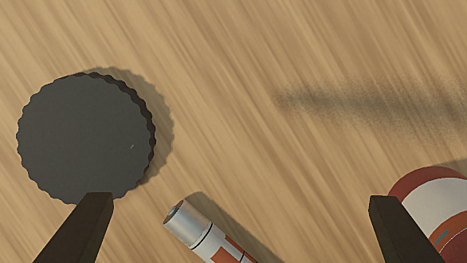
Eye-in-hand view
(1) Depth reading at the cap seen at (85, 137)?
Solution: In camera coordinates, the cap seen at (85, 137) has a depth of 19.5 cm.
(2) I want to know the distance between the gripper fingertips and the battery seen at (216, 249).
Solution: The battery seen at (216, 249) is located 7.8 cm from the end effector's fingertips.
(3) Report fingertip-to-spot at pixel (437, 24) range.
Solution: Distance from the claw tips to the spot at pixel (437, 24) is estimated at 12.0 cm.
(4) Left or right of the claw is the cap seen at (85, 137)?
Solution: For alignment with the cap seen at (85, 137), the direction of travel is left.
